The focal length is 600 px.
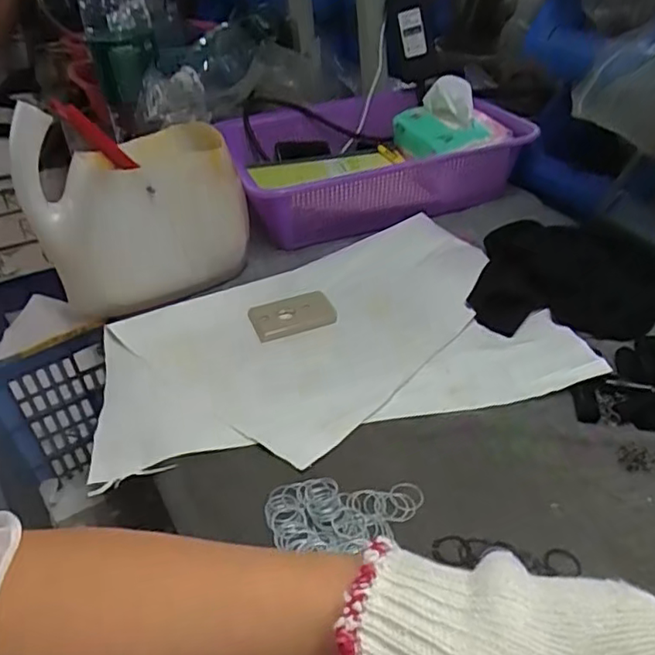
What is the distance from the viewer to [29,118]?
496mm

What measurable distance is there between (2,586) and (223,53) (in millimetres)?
899

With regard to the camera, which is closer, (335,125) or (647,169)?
(647,169)

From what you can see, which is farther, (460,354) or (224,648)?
(460,354)

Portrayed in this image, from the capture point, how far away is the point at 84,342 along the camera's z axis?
0.799 meters

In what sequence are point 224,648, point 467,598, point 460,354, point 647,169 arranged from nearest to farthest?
point 467,598, point 224,648, point 460,354, point 647,169

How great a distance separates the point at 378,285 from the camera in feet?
1.967

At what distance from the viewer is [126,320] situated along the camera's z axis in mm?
584

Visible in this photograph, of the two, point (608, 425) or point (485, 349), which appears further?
point (485, 349)

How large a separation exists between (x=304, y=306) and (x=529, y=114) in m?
0.403

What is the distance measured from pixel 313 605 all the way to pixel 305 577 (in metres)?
0.011

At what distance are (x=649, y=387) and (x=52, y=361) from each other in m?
0.695

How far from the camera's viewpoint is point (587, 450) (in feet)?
1.398

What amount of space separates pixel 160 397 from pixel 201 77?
589 millimetres

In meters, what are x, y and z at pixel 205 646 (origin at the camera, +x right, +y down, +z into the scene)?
(-0.046, 0.121, 0.229)

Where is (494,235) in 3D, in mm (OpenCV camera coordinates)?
(169, -93, 610)

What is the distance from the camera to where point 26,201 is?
54.0 centimetres

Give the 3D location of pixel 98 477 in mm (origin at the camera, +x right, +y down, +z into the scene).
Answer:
(-174, 114, 457)

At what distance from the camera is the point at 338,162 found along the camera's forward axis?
2.486 ft

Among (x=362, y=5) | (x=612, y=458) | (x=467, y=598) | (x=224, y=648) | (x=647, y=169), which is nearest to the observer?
(x=467, y=598)

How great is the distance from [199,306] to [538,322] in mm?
320

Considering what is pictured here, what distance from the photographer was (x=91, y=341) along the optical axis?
0.801 m

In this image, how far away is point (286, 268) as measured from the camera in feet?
2.113
